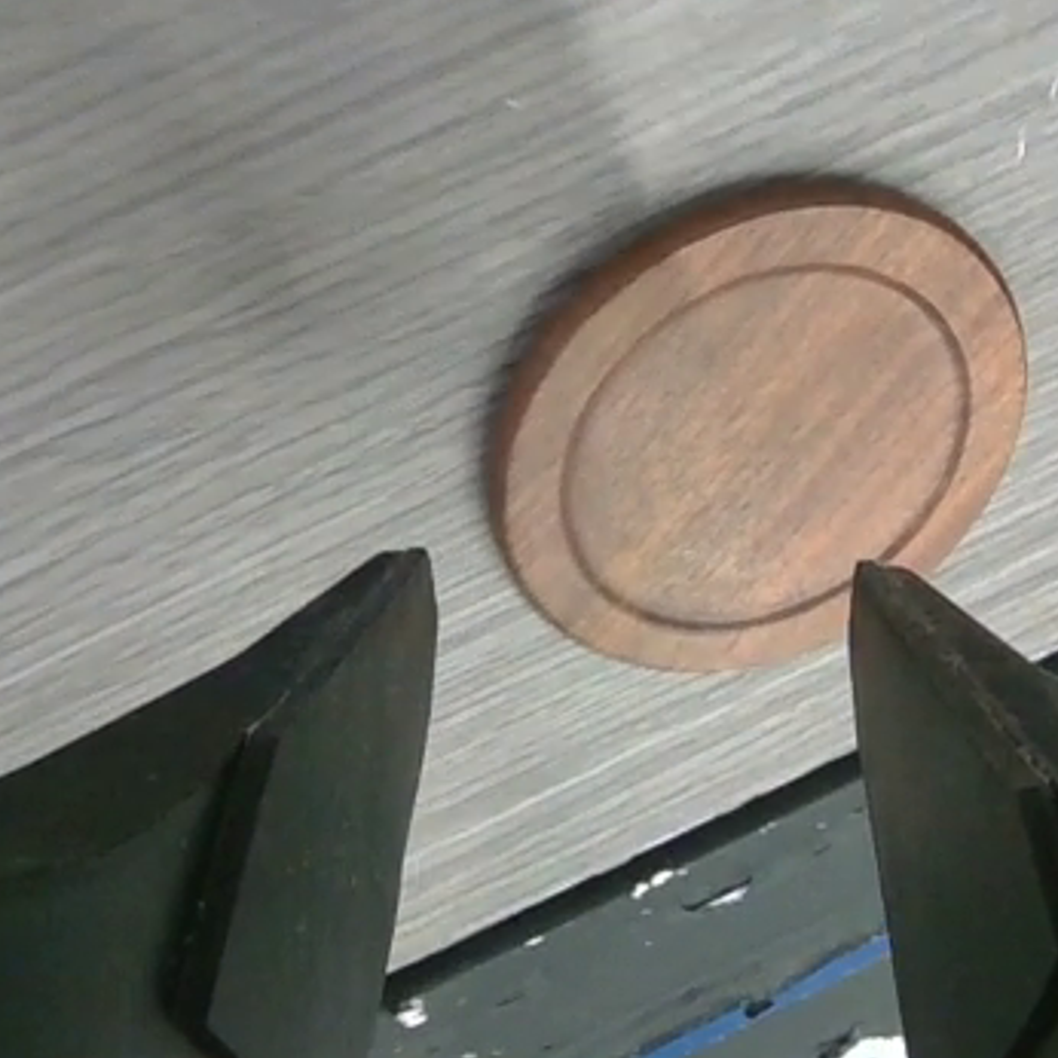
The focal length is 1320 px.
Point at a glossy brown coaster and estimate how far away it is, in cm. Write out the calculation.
Pixel: (772, 380)
Opposite edges: (533, 595), (980, 254)
Size in pixels = √((980 − 533)² + (595 − 254)²) = 562 px
Actual size ≈ 8.7 cm
Distance = focal length × actual size / size in pixels = 1320 × 8.7 / 562 = 20.4 cm
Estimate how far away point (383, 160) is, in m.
0.169
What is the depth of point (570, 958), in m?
0.273
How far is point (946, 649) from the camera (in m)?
0.108
